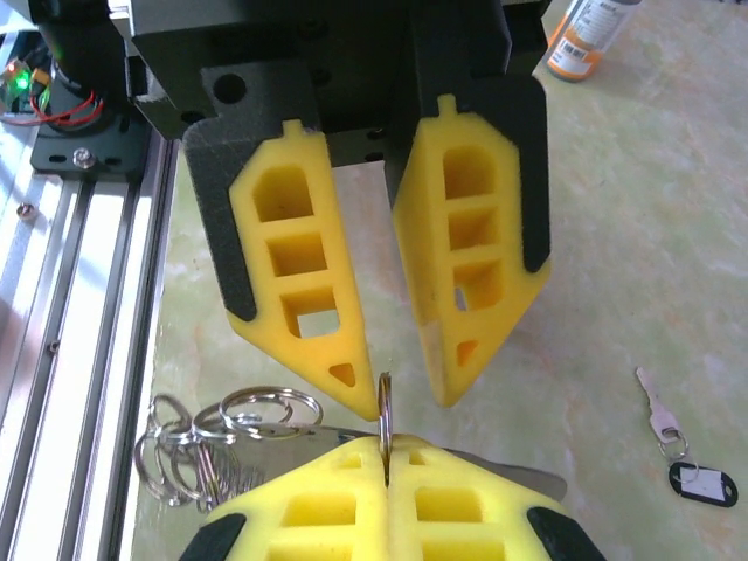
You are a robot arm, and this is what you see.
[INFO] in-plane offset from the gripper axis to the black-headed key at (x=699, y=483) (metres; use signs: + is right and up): [0.210, -0.173]
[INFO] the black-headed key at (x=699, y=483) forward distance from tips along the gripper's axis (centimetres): 14.5
